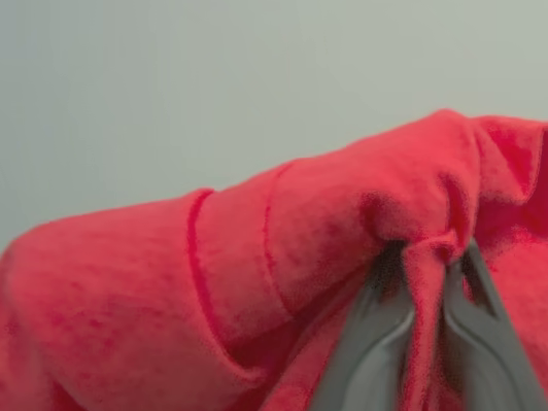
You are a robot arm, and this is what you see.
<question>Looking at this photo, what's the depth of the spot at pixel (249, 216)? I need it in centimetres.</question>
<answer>Close to 9.5 centimetres.</answer>
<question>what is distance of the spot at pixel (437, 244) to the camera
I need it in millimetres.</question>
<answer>The depth is 84 millimetres.</answer>
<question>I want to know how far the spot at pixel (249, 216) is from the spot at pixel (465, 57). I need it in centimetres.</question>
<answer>55.1 centimetres</answer>
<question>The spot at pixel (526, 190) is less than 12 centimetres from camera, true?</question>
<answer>Yes.</answer>
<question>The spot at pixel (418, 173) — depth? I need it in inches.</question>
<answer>Its depth is about 3.3 inches.</answer>
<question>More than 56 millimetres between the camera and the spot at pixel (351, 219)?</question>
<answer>Yes.</answer>
